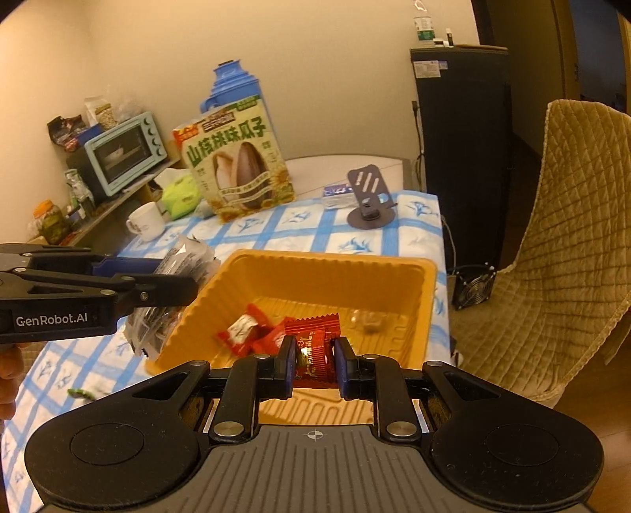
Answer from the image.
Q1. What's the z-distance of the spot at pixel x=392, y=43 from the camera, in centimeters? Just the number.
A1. 83.0

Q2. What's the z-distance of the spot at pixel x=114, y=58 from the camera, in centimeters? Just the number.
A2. 100.6

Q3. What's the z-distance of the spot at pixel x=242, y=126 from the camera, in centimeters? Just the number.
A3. 52.6

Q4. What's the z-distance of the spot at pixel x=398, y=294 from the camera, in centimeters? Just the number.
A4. 32.8

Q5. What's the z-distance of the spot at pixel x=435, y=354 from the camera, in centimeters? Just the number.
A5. 29.5

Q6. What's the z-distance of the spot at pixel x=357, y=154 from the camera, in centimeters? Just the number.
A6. 80.5

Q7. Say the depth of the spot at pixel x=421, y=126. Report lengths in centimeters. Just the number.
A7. 78.2

